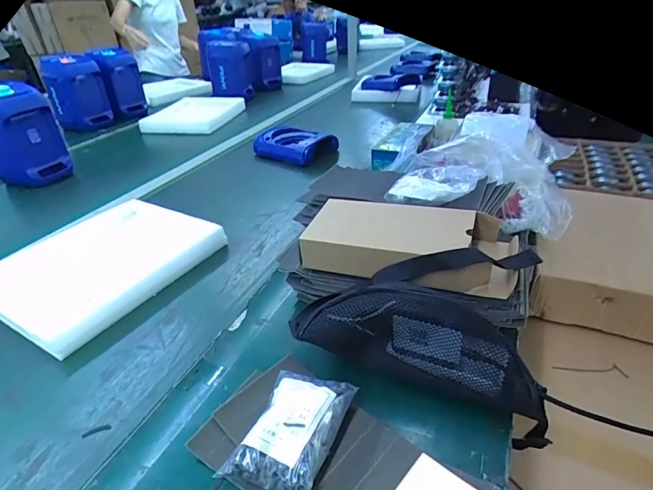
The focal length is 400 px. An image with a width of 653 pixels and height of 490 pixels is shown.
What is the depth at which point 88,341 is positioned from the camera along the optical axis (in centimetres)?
60.8

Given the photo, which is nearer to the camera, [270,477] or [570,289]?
[270,477]

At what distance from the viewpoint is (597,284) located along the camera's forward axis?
698 millimetres

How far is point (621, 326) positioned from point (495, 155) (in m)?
0.38

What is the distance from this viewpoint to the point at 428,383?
46.3 centimetres

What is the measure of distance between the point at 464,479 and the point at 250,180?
902mm

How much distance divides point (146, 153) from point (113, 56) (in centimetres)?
33.6

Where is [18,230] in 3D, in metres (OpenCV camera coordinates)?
(-0.903, -0.043, 1.186)

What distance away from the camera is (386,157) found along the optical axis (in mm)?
940

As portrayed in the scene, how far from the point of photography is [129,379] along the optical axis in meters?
0.54

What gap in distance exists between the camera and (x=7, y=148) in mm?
987

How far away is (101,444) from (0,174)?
921 mm

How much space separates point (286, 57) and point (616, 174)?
167.4 centimetres

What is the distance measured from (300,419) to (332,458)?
59 mm

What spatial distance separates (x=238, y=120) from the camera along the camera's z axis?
5.082ft

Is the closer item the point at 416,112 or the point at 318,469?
the point at 318,469

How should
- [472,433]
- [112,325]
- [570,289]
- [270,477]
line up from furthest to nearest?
1. [570,289]
2. [112,325]
3. [472,433]
4. [270,477]

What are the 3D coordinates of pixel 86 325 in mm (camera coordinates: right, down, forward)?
(-369, 124, 617)

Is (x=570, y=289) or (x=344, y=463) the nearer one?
(x=344, y=463)

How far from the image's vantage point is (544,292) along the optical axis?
74.6 cm

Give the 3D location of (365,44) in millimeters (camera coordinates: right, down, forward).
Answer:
(170, -882, 1775)

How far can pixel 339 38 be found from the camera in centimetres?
216.2

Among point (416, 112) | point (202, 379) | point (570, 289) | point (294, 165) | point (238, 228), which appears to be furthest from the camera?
point (416, 112)
